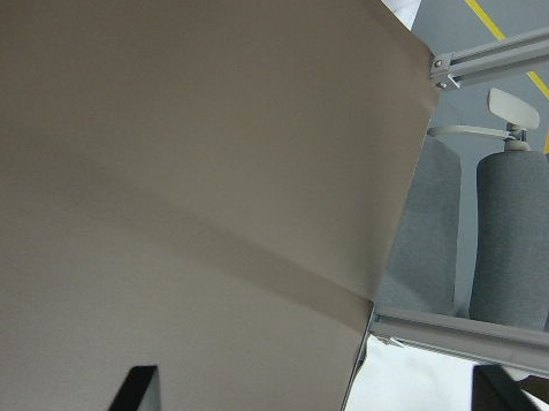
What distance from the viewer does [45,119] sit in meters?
0.376

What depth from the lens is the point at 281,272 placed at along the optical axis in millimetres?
493

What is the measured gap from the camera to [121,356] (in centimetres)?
39.8

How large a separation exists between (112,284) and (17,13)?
206 mm

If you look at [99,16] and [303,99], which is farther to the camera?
[303,99]

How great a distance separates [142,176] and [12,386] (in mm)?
169

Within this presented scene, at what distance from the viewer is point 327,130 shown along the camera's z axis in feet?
1.770

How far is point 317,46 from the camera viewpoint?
54.0cm

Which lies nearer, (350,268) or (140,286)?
(140,286)

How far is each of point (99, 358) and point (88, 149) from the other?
0.152 m

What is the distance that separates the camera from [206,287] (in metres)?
0.444

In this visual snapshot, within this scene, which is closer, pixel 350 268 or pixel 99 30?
pixel 99 30

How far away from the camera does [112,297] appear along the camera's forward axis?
39.7cm

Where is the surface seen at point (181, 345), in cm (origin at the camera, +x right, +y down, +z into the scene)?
(-7.4, 11.1, 42.8)

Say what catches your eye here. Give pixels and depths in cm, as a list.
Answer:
- grey chair [548,240]: 108.7 cm

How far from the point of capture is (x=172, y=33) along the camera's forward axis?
1.447 feet

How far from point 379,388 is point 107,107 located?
48.6 centimetres

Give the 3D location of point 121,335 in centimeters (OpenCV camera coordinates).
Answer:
(-11.3, 9.6, 39.9)
